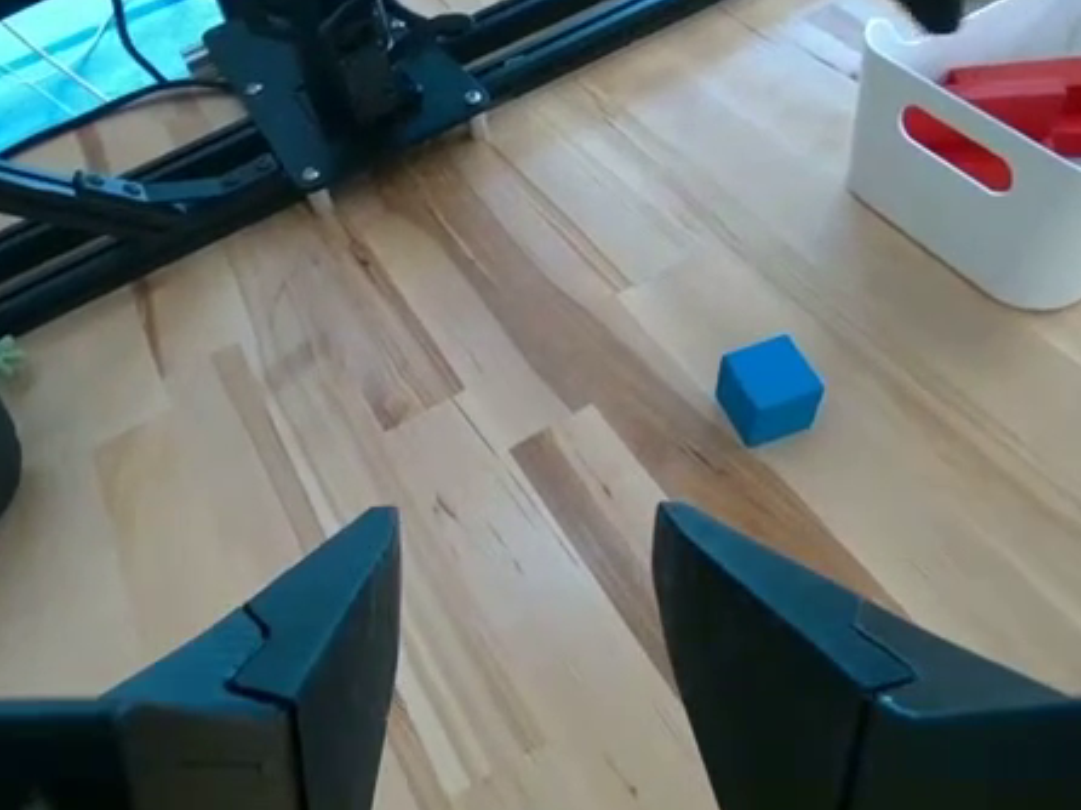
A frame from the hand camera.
(1) Find the depth of the blue block at (x=767, y=384).
Solution: 315 mm.
(2) Is the blue block at (x=767, y=384) more than 89 mm in width? Reply YES or NO.
Solution: NO.
